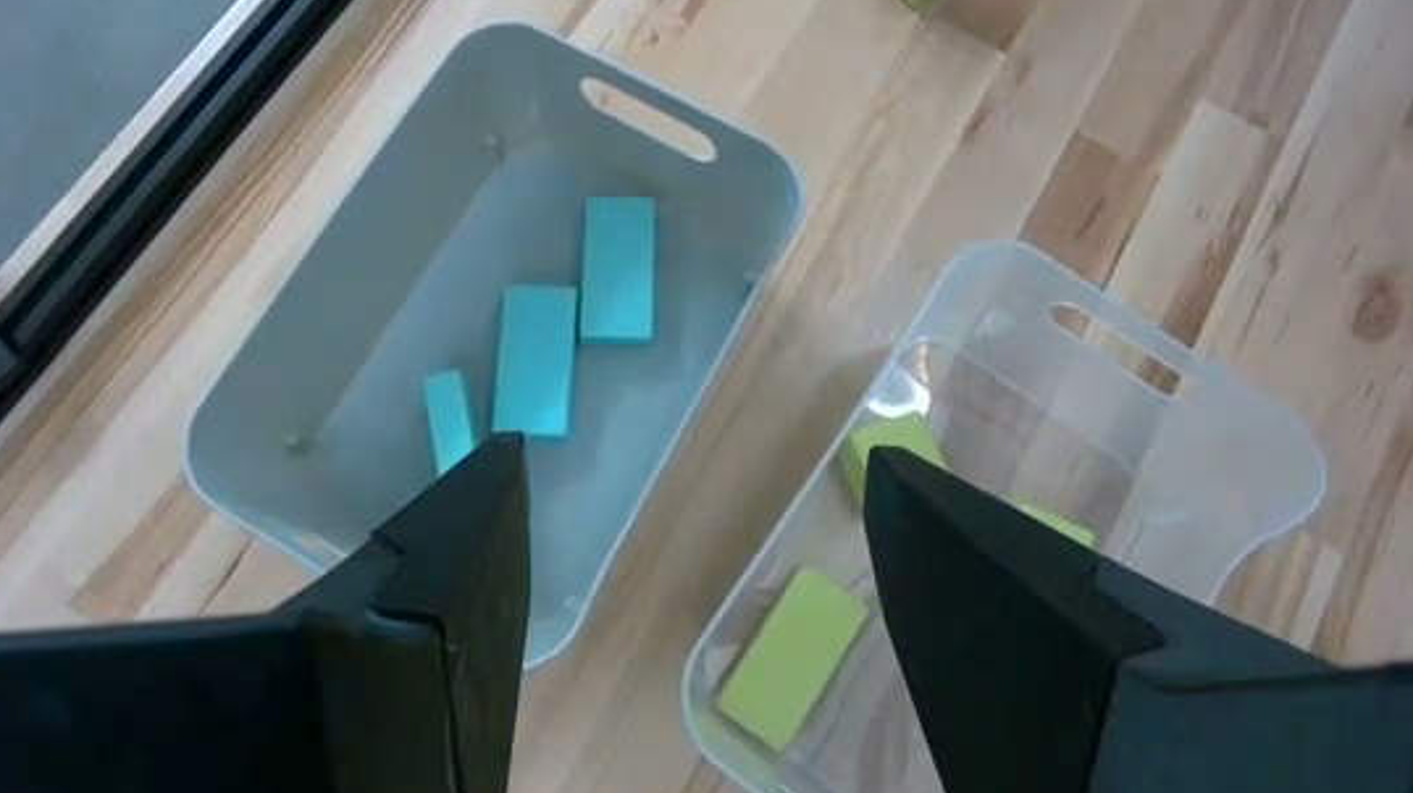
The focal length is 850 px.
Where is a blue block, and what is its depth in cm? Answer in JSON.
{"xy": [615, 319], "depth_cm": 34.4}
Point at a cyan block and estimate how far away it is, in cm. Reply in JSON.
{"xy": [445, 384], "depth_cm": 32.0}
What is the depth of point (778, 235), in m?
0.309
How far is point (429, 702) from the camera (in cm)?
5.7
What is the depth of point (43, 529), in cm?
33.0
